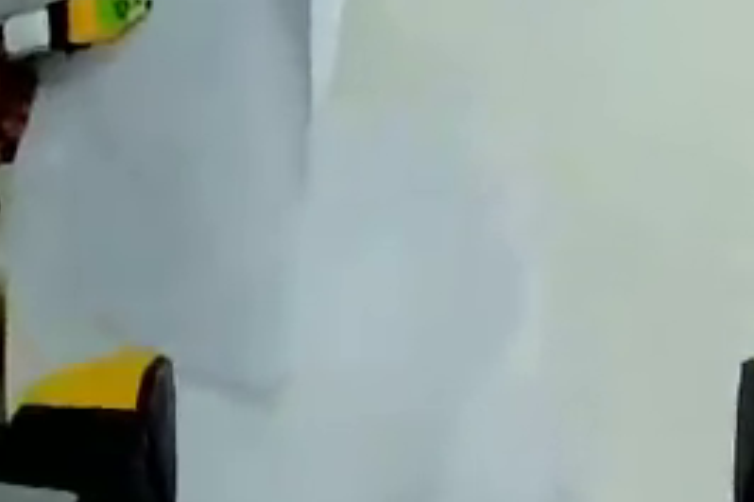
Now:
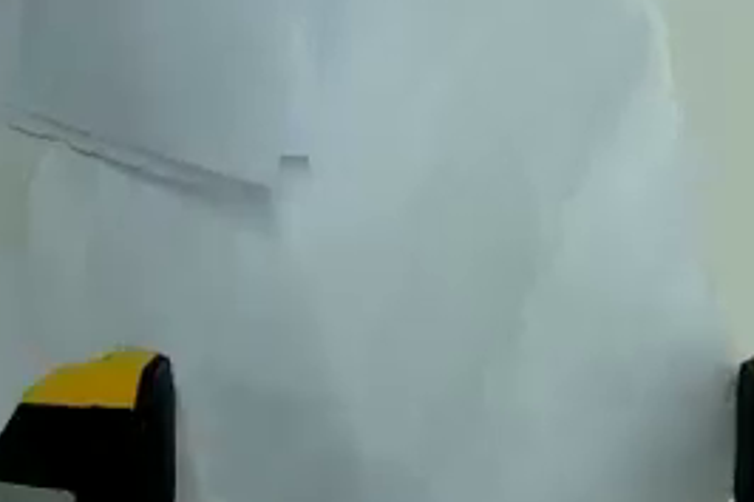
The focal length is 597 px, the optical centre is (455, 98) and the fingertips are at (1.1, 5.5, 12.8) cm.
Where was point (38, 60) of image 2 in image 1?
[82, 271]
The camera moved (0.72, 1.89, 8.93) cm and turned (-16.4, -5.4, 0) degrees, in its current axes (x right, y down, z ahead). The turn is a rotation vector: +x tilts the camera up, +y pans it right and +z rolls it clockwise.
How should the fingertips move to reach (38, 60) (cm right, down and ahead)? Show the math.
In image 1: (82, 271)
Lens distortion: too large to triangulate
Depth ≈ 19.5 cm
Right of the camera ≈ -16.6 cm
Down from the camera ≈ -1.5 cm
From the fingertips = (right, down, depth) − fingertips = (-16.6, -1.5, 19.5) − (1.1, 5.5, 12.8) = (-17.7, -7.0, 6.7) cm
Would the fingertips close on that exact spot? no
